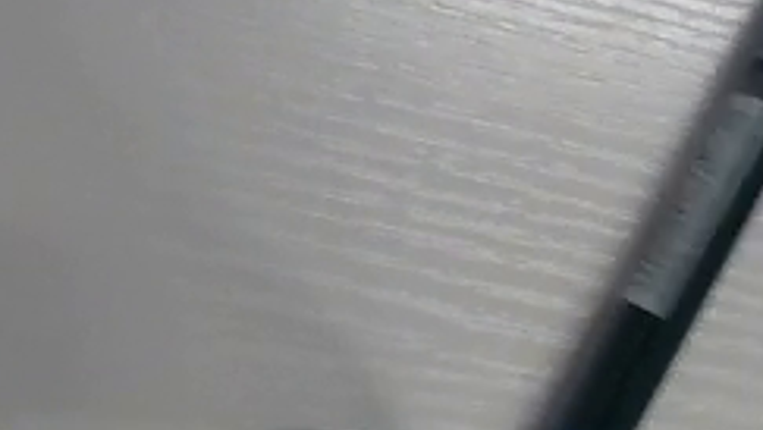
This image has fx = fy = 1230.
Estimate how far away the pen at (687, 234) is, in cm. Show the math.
Physical size: about 1.0 cm
Opposite edges: (656, 218), (725, 255)
Apparent size = sqrt((725 - 656)^2 + (255 - 218)^2) = 78 px
Depth = focal length * physical size / apparent size = 1230 * 1.0 / 78 = 15.8 cm
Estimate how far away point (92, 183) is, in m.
0.145
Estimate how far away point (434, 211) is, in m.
0.154
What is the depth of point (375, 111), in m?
0.151
